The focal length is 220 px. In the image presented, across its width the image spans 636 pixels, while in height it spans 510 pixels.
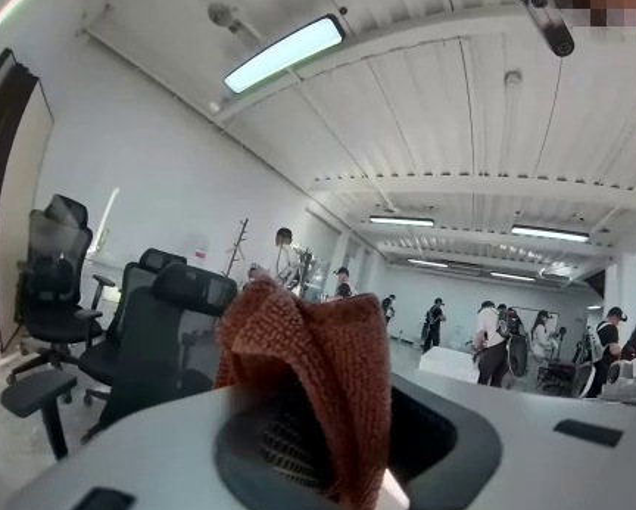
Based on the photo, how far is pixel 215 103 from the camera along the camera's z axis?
2556 mm

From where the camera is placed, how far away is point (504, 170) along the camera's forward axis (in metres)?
2.022

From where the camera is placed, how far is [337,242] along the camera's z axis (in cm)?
527.9

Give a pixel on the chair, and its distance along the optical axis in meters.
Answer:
(159,329), 0.779 meters

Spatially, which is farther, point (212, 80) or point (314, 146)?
point (314, 146)

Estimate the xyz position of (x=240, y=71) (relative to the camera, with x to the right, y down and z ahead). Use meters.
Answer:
(-0.697, -1.537, 1.558)

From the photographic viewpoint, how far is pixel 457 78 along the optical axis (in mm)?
1325

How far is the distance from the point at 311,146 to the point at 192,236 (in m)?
2.035

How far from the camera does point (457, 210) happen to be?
333.7 cm

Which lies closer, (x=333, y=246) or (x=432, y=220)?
(x=432, y=220)

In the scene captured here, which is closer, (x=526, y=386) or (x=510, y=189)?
(x=510, y=189)

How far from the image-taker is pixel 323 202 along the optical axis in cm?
463.2

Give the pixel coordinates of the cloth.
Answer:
(314, 358)

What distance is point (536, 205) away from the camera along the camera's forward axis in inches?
89.32

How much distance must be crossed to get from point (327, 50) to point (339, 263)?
13.604ft

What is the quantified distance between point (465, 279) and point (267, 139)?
502.5cm

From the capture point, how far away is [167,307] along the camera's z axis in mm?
833

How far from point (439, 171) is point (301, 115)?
192.7cm

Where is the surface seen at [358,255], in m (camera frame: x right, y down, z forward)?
(1.006, 0.018, 5.482)
